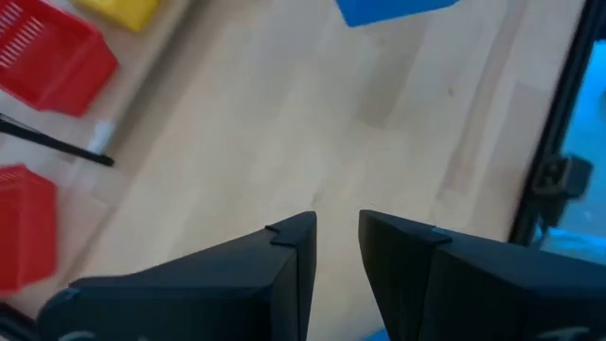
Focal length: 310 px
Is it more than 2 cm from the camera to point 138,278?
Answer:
Yes
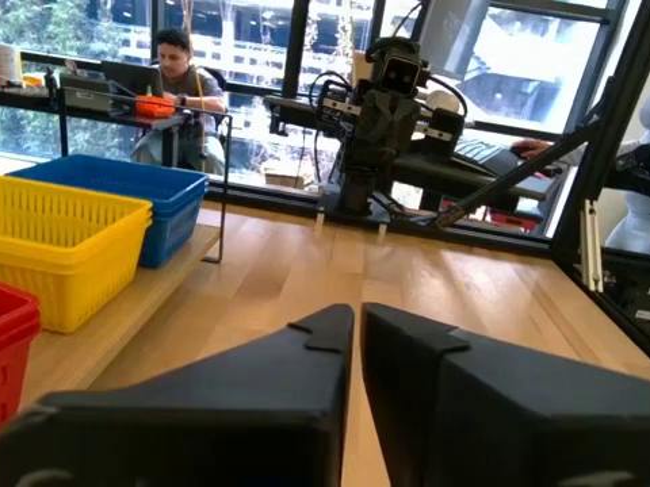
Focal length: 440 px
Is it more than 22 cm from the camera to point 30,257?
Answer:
Yes
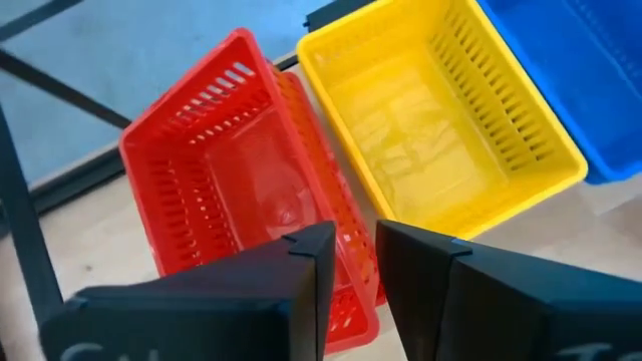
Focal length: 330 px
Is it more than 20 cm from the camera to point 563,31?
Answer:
Yes
